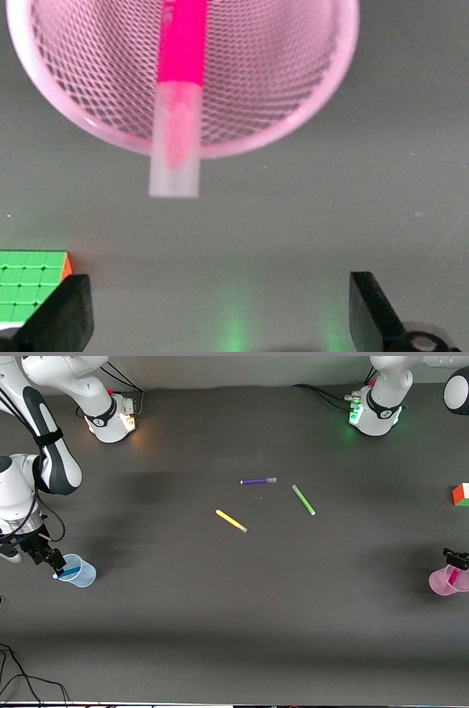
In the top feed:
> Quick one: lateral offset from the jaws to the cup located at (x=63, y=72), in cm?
Approximately 4.4 cm left.
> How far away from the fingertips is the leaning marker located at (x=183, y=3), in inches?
About 4.2 in from the leaning marker located at (x=183, y=3).
